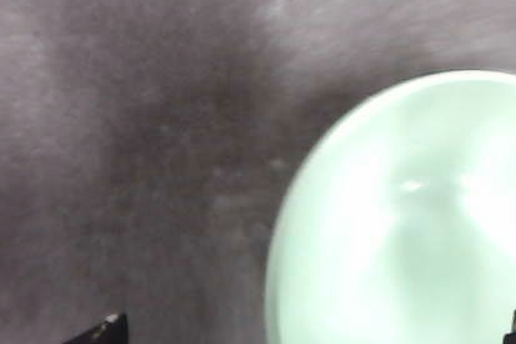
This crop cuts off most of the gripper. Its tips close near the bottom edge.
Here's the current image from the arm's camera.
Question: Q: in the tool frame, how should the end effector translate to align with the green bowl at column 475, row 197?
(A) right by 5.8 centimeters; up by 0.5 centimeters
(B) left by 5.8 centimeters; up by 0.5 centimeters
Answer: (A) right by 5.8 centimeters; up by 0.5 centimeters

